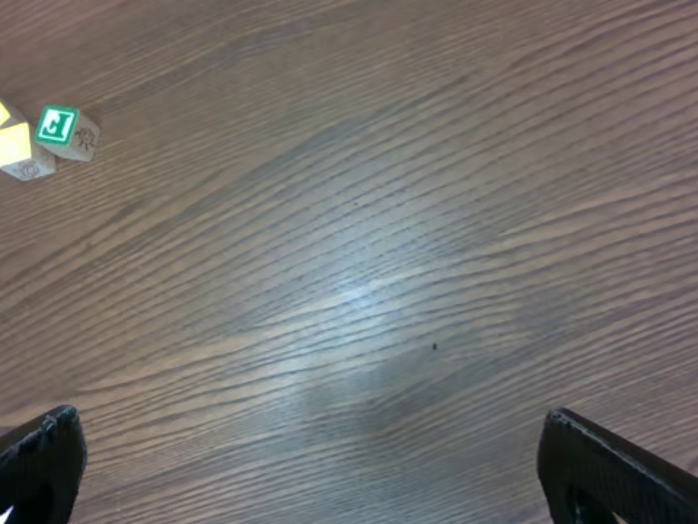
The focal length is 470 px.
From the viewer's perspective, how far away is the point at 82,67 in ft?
1.232

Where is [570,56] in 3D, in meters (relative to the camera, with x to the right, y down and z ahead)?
(0.159, -0.148, 0.352)

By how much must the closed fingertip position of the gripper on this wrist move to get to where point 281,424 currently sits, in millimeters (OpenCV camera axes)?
(-37, 74, 218)

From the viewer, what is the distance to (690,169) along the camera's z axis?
0.331m

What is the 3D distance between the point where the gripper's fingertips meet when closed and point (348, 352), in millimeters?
227

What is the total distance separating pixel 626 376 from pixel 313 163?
0.248 m

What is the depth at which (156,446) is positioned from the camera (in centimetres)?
31.3

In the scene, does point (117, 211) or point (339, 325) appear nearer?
point (339, 325)

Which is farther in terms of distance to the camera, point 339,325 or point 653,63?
point 653,63

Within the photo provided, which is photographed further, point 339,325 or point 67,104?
point 67,104

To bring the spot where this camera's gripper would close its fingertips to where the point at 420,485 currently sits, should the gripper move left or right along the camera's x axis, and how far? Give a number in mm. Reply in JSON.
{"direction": "right", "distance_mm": 53}

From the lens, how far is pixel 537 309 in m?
0.319

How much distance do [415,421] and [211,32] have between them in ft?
1.098

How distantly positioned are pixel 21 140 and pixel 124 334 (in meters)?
0.165

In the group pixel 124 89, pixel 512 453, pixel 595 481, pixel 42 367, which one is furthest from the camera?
pixel 124 89

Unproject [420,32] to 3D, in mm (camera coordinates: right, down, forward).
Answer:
(54, -175, 364)

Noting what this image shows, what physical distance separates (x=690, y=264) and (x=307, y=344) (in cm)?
25.2

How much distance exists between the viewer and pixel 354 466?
305 millimetres

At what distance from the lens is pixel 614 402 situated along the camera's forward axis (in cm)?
30.5

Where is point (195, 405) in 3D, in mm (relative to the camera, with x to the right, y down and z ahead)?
(-106, 99, 317)

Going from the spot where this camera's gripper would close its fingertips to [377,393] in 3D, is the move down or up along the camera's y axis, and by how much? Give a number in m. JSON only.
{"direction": "down", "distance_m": 0.052}

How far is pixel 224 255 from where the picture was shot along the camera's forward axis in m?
0.337

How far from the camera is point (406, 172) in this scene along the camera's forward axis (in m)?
0.342

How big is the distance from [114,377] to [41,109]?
0.232m

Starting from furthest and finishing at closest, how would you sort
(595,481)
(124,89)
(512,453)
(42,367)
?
(124,89), (42,367), (512,453), (595,481)

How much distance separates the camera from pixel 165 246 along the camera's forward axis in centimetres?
34.0

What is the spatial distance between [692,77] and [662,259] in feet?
0.434
